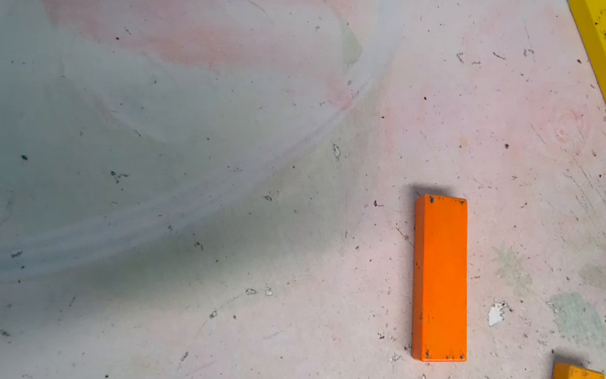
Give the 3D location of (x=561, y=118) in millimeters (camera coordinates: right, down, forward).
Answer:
(181, -47, 256)

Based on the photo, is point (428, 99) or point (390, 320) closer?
point (390, 320)

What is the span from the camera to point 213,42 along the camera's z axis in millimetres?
241

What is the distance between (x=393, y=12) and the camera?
0.843 feet

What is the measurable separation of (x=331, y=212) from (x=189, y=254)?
0.247 ft

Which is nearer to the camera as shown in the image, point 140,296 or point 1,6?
point 140,296

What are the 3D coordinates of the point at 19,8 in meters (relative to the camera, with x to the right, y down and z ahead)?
(-0.131, -0.079, 0.235)

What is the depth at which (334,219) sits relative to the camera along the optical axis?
0.741 ft

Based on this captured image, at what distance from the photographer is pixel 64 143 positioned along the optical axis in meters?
0.223

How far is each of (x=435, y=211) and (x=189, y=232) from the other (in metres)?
0.131

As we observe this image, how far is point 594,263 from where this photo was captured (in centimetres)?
23.5

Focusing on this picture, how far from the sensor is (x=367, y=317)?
21.6 cm

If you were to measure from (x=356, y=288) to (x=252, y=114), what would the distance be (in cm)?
10.6

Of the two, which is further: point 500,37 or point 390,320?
point 500,37

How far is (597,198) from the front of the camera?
24.6 centimetres

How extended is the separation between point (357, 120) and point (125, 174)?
0.123m

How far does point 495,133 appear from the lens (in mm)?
247

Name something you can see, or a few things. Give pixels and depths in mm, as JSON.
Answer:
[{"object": "loose orange block", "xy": [438, 278], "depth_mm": 210}]
